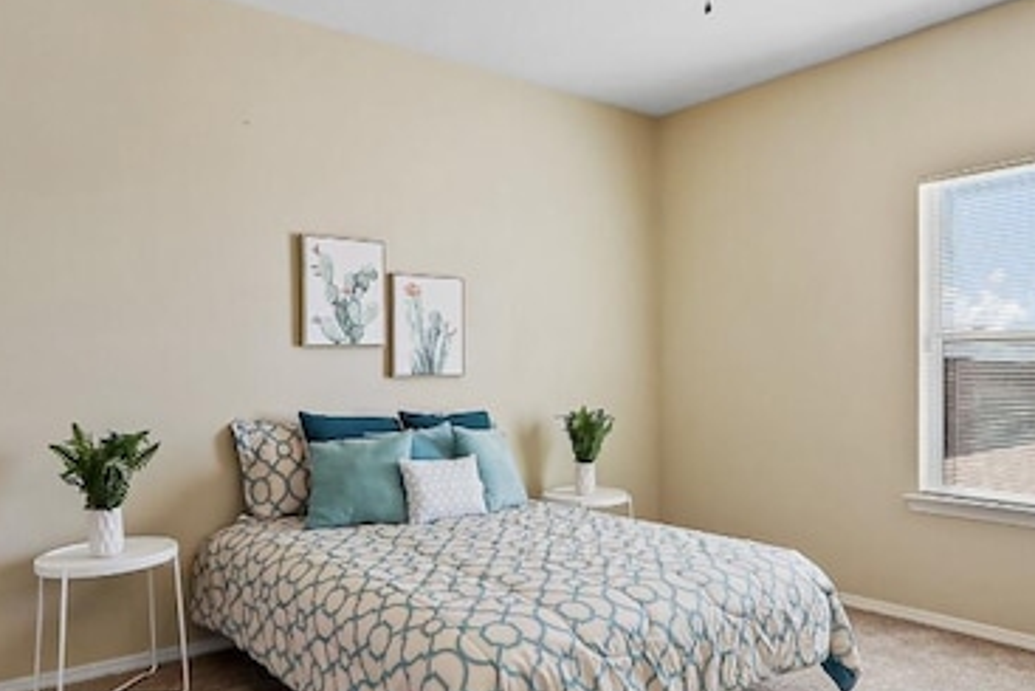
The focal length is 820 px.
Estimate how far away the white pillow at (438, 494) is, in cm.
338.7
